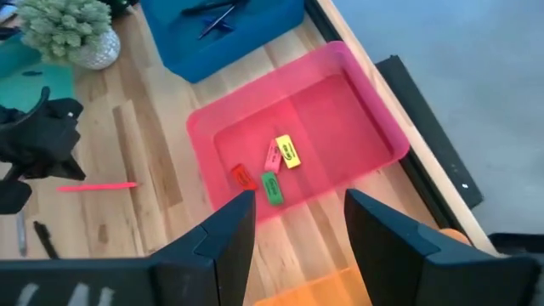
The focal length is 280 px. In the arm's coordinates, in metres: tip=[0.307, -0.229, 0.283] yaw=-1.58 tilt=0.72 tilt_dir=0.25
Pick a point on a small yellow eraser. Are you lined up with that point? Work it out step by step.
Small yellow eraser: pixel (284, 141)
Going straight down, the gripper lands at: (331, 235)
Gap right in the image ≈ -0.060 m
Gap up in the image ≈ 0.134 m
Image right, in the arm's axes = (cos(yaw), sin(yaw)) = (cos(-1.58), sin(-1.58)) = (-0.009, -1.000)
Image up, in the arm's axes = (-sin(yaw), cos(yaw)) = (1.000, -0.009)
Move = gap right × image right + gap up × image up = -0.060 × (-0.009, -1.000) + 0.134 × (1.000, -0.009) = (0.135, 0.059) m
Target = tip + move = (0.307, -0.229) + (0.135, 0.059) = (0.442, -0.170) m
Length of the move = √(0.135² + 0.059²) = 0.147 m
Lined up (within 0.02 m)? 0.147 ≥ 0.02, so no
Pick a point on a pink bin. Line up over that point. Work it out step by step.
Pink bin: pixel (314, 102)
Going straight down, the gripper lands at: (331, 235)
Gap right in the image ≈ -0.013 m
Gap up in the image ≈ 0.201 m
Image right, in the arm's axes = (cos(yaw), sin(yaw)) = (cos(-1.58), sin(-1.58)) = (-0.009, -1.000)
Image up, in the arm's axes = (-sin(yaw), cos(yaw)) = (1.000, -0.009)
Move = gap right × image right + gap up × image up = -0.013 × (-0.009, -1.000) + 0.201 × (1.000, -0.009) = (0.201, 0.011) m
Target = tip + move = (0.307, -0.229) + (0.201, 0.011) = (0.508, -0.218) m
Length of the move = √(0.201² + 0.011²) = 0.201 m
Lined up to begin with (within 0.02 m)? 0.201 ≥ 0.02, so no
